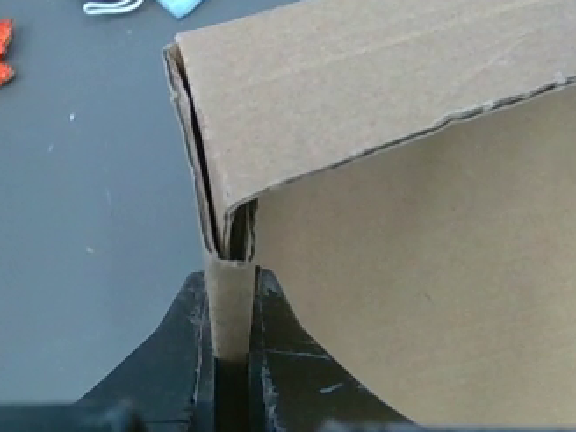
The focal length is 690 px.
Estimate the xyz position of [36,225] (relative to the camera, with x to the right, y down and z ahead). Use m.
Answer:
(-0.115, 0.004, 0.305)

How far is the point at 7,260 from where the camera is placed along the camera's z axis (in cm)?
30.1

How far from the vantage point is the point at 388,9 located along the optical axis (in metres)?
0.109

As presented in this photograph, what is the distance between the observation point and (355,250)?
6.94 inches

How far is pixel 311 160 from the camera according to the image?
8.3 centimetres

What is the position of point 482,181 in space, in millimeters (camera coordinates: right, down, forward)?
(48, -9, 174)

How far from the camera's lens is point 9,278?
11.73 inches

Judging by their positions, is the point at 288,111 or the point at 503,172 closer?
the point at 288,111

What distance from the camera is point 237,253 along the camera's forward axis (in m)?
0.087

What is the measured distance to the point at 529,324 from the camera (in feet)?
0.648

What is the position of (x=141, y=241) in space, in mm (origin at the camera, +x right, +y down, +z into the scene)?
(-64, 11, 295)

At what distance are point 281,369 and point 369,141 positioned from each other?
0.032 metres

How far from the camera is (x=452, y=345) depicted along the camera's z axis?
7.72 inches

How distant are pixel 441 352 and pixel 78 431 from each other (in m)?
0.174

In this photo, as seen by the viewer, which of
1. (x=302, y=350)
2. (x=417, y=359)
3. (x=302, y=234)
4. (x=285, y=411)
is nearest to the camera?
(x=285, y=411)

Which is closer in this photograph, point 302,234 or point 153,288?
point 302,234

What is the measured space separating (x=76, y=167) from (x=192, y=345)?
23.1cm

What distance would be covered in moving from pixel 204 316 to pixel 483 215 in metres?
0.093

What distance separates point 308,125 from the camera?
8.8cm

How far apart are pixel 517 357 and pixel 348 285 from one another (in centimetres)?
5.8

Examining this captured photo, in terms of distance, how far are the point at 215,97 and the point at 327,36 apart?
0.022m

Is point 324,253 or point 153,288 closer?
point 324,253

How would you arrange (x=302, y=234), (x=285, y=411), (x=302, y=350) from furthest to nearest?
(x=302, y=234) → (x=302, y=350) → (x=285, y=411)
